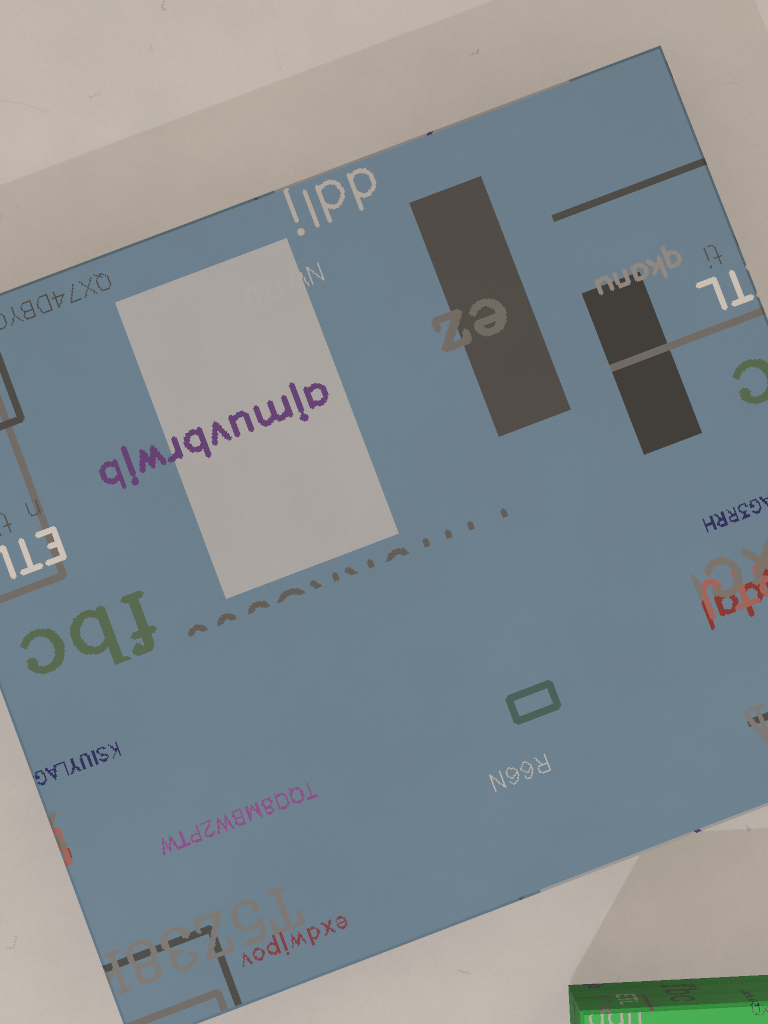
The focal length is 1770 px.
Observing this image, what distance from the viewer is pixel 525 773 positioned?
1.320 feet

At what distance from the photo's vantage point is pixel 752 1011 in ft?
1.304

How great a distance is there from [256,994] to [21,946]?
6.4 centimetres

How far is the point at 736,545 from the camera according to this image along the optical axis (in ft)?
1.327

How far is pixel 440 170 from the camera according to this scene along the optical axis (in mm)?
408

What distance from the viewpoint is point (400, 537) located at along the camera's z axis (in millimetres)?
405

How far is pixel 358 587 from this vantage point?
1.326ft

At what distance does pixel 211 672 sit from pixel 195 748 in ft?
0.058

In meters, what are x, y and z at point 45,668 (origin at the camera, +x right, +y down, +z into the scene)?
(-0.077, 0.036, 0.404)

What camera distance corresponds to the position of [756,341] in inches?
16.01

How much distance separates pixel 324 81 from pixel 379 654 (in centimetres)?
14.2

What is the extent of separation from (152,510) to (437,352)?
0.075 metres

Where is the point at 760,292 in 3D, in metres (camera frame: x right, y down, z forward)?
(0.092, -0.054, 0.433)

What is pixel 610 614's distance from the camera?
1.325ft

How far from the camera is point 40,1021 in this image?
1.394 ft

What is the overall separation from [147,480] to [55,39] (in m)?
0.116

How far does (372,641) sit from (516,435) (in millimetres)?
57

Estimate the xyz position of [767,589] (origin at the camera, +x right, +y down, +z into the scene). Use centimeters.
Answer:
(8.7, 1.8, 40.4)
